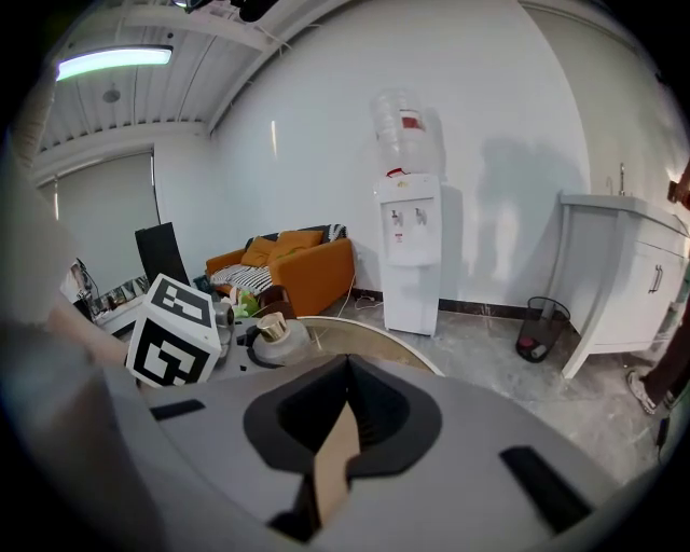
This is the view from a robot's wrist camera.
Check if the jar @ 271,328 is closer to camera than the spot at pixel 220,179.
Yep
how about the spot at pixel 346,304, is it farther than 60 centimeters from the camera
Yep
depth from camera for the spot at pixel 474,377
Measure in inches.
About 22.7 inches
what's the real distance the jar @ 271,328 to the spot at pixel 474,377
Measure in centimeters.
About 91.3 centimeters
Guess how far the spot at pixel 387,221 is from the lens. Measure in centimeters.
About 76.8 centimeters
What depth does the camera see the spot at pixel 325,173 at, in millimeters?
About 1189 millimeters
